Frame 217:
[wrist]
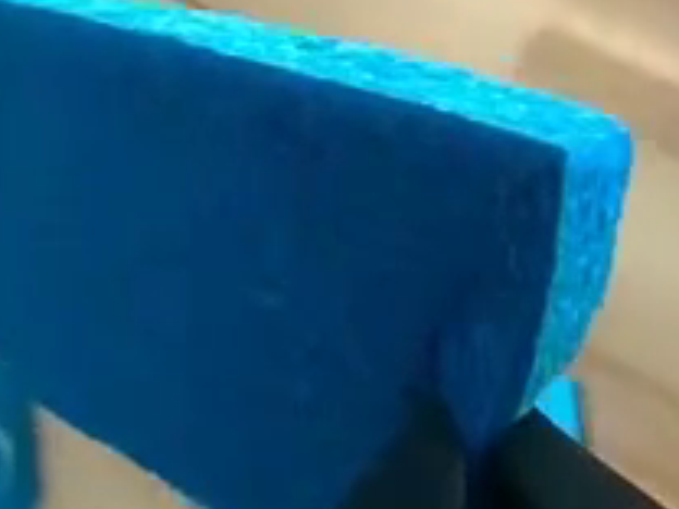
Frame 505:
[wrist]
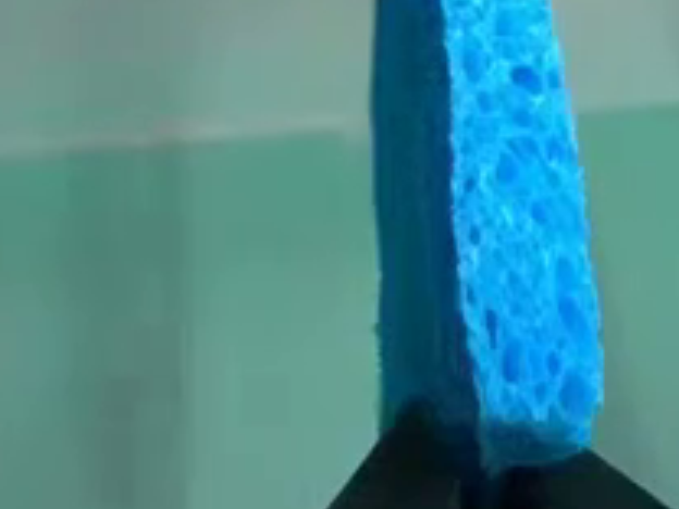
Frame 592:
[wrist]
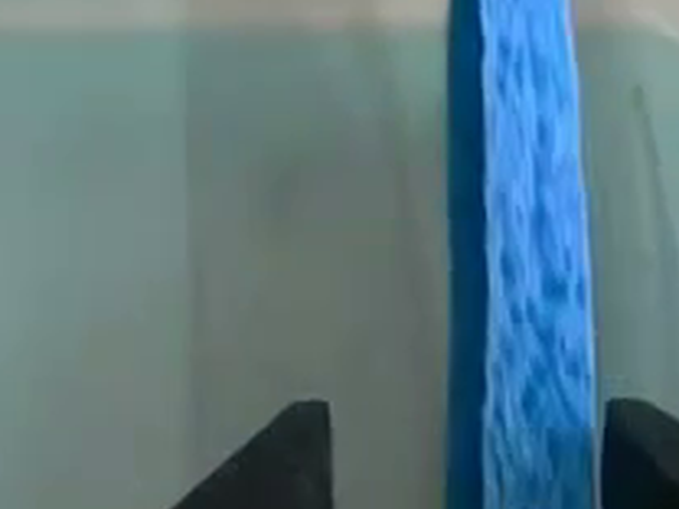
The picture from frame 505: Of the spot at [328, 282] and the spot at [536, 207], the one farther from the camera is the spot at [328, 282].
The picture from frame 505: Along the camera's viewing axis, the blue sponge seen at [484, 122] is 10.1 centimetres out.
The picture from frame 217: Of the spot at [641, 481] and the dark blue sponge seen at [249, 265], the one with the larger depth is the spot at [641, 481].
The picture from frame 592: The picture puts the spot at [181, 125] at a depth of 20.6 centimetres.
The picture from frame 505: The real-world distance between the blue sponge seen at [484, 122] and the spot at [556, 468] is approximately 3.4 centimetres.
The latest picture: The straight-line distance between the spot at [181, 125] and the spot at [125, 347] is 4.5 centimetres.
